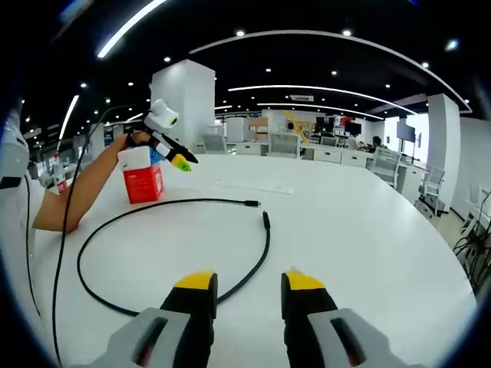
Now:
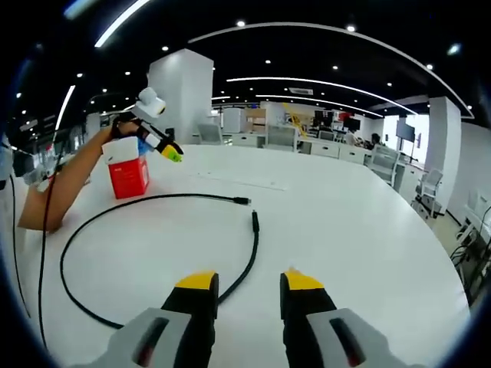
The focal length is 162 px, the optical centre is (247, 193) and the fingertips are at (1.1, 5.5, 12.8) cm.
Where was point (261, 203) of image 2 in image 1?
[270, 205]
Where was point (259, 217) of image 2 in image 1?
[269, 216]
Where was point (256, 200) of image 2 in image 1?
[265, 203]
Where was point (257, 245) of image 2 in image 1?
[269, 243]
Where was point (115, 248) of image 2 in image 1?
[130, 250]
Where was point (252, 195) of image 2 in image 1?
[260, 198]
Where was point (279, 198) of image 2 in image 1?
[286, 201]
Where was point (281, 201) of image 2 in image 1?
[288, 203]
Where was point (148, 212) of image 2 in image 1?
[162, 216]
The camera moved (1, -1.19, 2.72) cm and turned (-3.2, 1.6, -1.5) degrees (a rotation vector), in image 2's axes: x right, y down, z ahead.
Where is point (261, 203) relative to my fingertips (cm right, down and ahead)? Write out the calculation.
Match in image 1: (270, 205)
Lens distortion: small
Corrected for the turn = (270, 205) rotated by (3.2, -1.6, 1.5) degrees = (265, 196)
Shift in y = 196 - 203 = -7 px, too small to triangulate
Depth by eye ≈ 32.8 cm
Right of the camera = (x - centre x) * depth / focal length = (261 - 247) * 32.8 / 162 = 2.8 cm
Down from the camera = (y - centre y) * depth / focal length = (203 - 193) * 32.8 / 162 = 2.0 cm
From the fingertips = (right, down, depth) - fingertips = (2.8, 2.0, 32.8) - (1.1, 5.5, 12.8) = (1.7, -3.5, 20.0) cm
If I closed now, would that point be between the fingertips? no
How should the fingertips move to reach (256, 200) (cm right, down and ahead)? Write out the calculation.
Match in image 1: (265, 203)
Lens distortion: small
Corrected for the turn = (265, 203) rotated by (3.2, -1.6, 1.5) degrees = (260, 194)
Shift in y = 194 - 200 = -6 px, too small to triangulate
Depth by eye ≈ 33.9 cm
Right of the camera = (x - centre x) * depth / focal length = (256 - 247) * 33.9 / 162 = 1.9 cm
Down from the camera = (y - centre y) * depth / focal length = (200 - 193) * 33.9 / 162 = 1.5 cm
From the fingertips = (right, down, depth) - fingertips = (1.9, 1.5, 33.9) - (1.1, 5.5, 12.8) = (0.8, -4.0, 21.1) cm
If I closed now, would that point be between the fingertips? no
